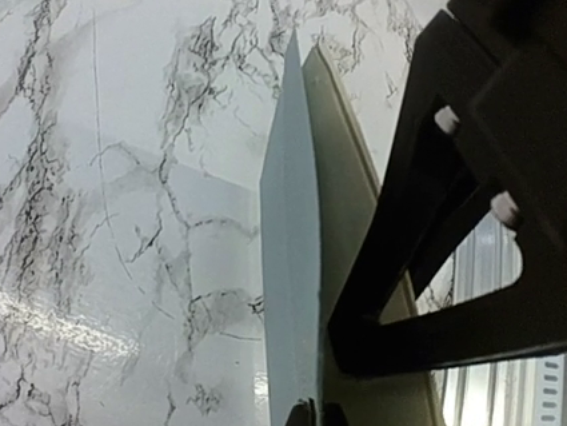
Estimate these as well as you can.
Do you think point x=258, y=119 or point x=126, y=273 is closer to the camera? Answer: Point x=126, y=273
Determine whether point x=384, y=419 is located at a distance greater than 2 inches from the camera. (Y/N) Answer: Y
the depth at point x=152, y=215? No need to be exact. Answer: 10 inches
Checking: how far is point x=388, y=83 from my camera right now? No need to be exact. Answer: 13 inches
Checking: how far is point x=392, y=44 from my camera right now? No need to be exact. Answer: 14 inches
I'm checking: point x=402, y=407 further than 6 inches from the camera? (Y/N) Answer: N
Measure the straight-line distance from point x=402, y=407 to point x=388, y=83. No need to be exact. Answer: 11 inches
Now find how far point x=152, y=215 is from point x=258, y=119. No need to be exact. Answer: 4 inches
